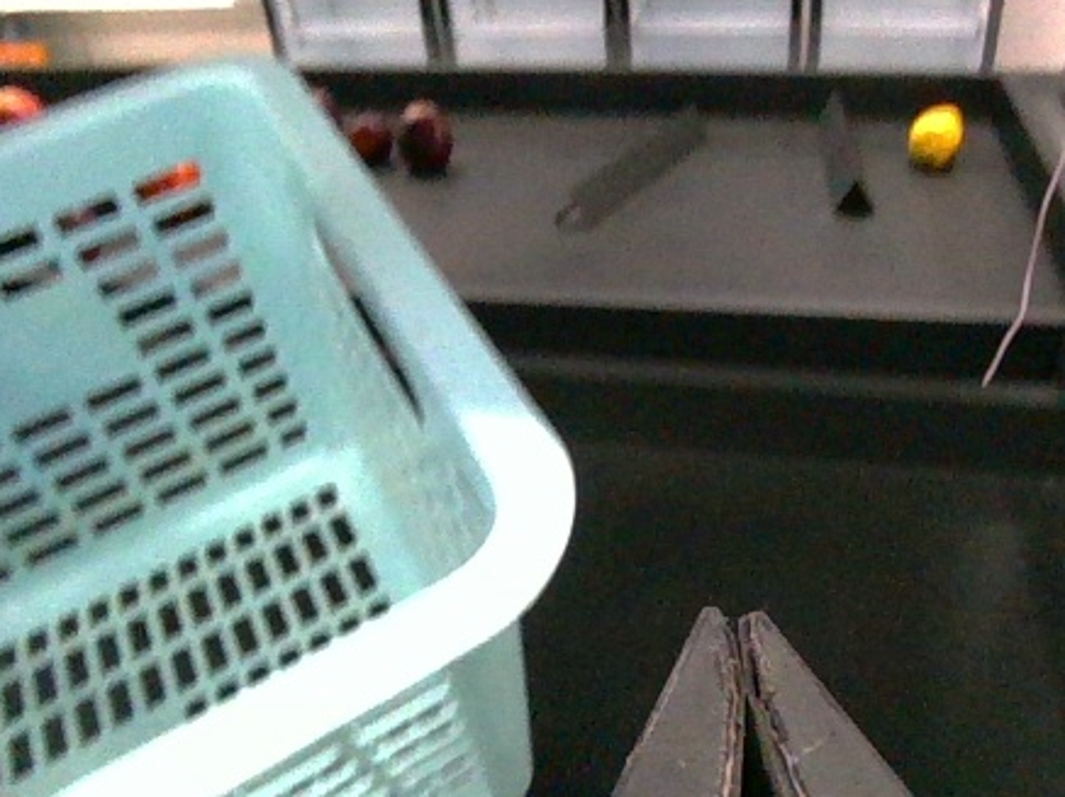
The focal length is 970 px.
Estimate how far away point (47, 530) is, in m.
0.419
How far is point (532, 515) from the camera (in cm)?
21.6
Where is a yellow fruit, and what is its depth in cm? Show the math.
Pixel: (937, 130)
Edge pixels: (937, 106), (937, 171)
Size in the image = 171 - 106 = 65 px
Physical size ≈ 8.4 cm
Depth = focal length · physical size / size in the image = 970 · 8.4 / 65 = 125.4 cm
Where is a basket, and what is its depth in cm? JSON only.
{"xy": [218, 549], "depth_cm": 44.9}
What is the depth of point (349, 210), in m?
0.302
